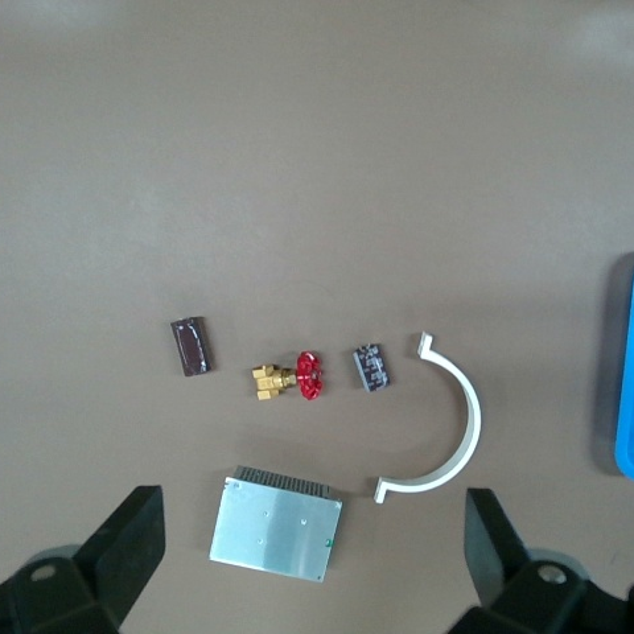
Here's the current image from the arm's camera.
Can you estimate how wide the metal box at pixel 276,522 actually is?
129 millimetres
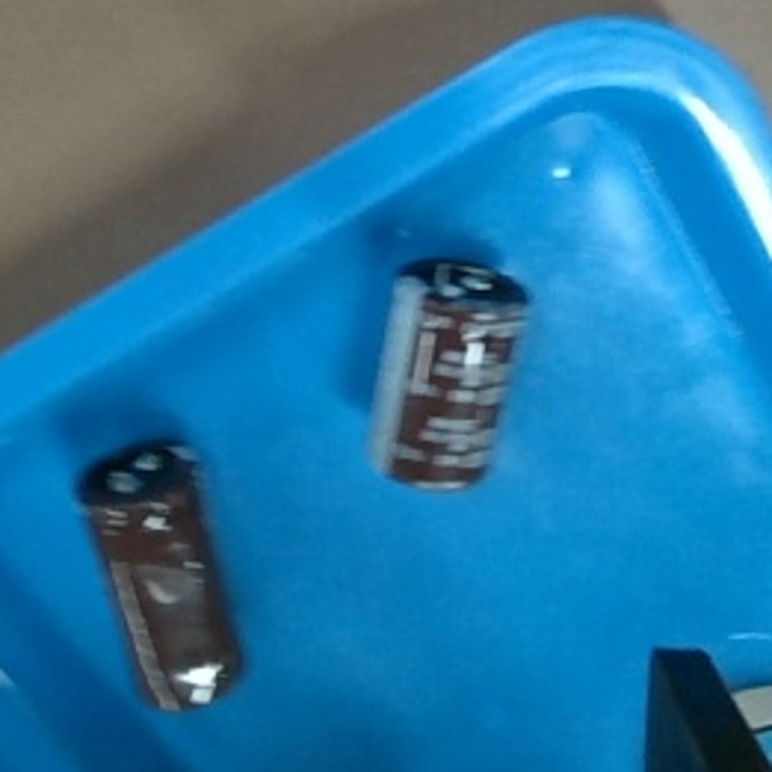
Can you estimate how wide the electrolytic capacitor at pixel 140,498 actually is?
24 millimetres
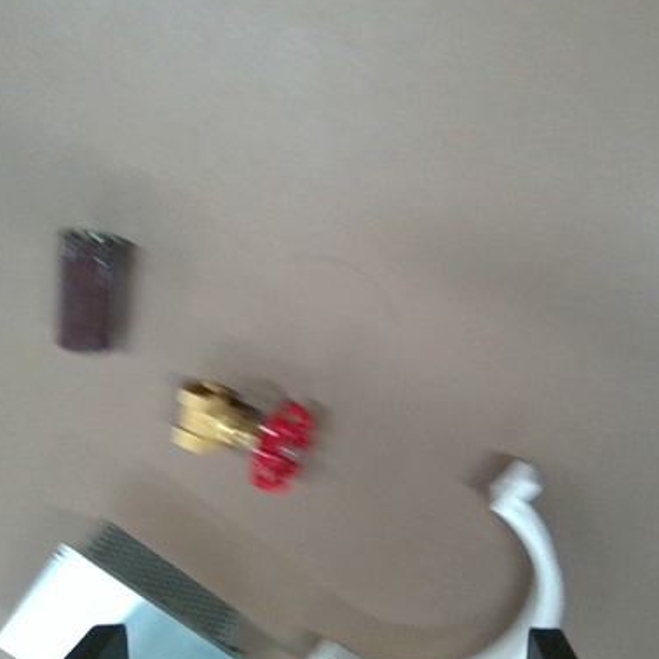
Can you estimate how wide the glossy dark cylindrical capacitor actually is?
31 millimetres
